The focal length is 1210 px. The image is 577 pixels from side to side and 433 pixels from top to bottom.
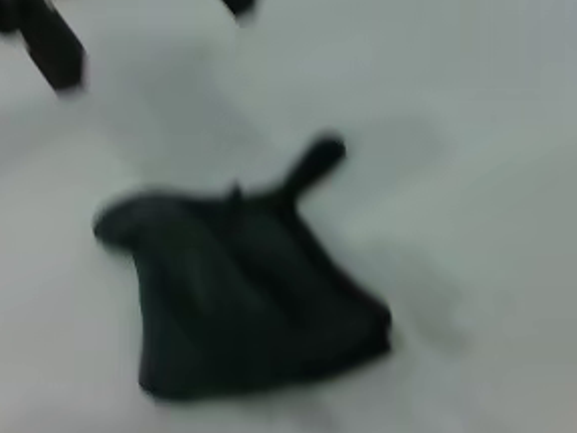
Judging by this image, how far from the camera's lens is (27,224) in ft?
1.781

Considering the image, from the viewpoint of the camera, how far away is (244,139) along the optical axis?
566 mm

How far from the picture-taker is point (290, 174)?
0.525 m

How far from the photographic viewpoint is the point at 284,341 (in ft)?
1.401

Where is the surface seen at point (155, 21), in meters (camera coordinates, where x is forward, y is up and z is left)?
(0.669, 0.106, 0.072)

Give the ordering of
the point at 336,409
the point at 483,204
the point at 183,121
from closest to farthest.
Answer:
1. the point at 336,409
2. the point at 483,204
3. the point at 183,121

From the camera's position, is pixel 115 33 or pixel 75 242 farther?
pixel 115 33

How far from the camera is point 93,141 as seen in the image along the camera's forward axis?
23.06 inches

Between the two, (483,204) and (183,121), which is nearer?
(483,204)

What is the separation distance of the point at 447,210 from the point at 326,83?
0.120 m

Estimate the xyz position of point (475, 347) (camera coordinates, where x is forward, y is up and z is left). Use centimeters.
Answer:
(43.8, -4.7, -6.8)

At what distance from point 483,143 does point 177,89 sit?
16.4 cm

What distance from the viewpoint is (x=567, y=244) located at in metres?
0.474

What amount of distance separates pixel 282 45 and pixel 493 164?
0.155 metres

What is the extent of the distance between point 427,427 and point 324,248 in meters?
0.107

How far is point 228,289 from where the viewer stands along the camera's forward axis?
44.5 centimetres

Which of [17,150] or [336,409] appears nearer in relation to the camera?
[336,409]

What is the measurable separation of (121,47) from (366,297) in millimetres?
270

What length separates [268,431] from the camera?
42.3 cm

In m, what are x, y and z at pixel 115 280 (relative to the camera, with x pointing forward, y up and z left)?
(0.501, -0.026, 0.071)

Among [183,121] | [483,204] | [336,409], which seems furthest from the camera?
[183,121]

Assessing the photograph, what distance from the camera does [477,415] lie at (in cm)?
41.3

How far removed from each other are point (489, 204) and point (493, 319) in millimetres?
68
